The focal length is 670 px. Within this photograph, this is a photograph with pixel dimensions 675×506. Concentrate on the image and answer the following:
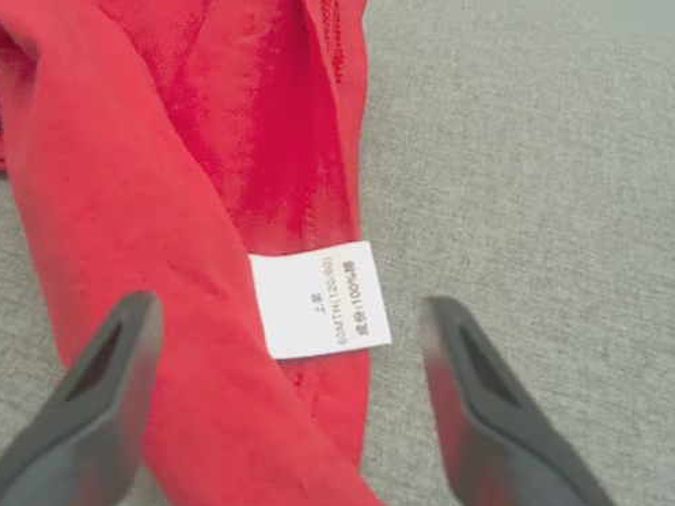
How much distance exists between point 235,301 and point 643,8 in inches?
25.08

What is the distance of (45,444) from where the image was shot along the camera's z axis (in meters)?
0.072

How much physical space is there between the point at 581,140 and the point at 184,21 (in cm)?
14.6

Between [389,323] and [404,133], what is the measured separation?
0.082m

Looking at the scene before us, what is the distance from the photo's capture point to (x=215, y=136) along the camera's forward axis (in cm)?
17.1

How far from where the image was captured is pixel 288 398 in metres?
0.130

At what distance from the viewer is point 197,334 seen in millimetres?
131

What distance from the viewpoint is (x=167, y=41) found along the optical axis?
17.8 centimetres

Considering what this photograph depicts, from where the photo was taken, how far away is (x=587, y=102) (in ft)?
0.881

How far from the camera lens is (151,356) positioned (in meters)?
0.095

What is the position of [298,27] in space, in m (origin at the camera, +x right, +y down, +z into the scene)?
(-0.011, -0.060, 0.179)

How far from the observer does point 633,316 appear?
0.623 feet

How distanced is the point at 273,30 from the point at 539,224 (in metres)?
0.097

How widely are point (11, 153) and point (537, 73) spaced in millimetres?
209

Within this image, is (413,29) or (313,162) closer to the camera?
(313,162)

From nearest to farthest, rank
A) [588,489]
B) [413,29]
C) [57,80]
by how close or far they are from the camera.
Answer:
[588,489] < [57,80] < [413,29]

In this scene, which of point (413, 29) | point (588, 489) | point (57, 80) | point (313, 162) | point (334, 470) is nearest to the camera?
point (588, 489)

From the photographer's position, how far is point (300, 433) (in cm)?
12.6

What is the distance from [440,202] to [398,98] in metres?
0.056

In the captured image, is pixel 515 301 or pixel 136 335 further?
pixel 515 301

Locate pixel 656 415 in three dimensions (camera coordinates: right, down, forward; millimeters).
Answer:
(76, 39, 168)

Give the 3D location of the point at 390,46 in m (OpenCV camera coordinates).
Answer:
(0.021, -0.083, 0.273)
